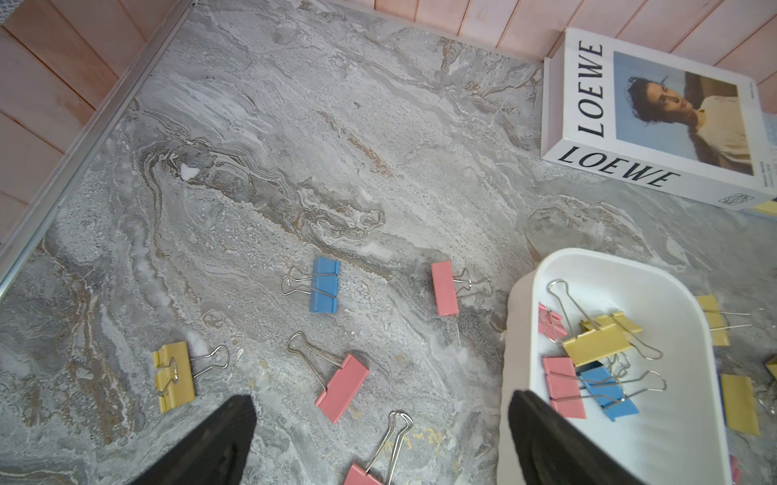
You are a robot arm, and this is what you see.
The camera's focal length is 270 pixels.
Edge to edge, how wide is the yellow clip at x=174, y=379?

3.3 cm

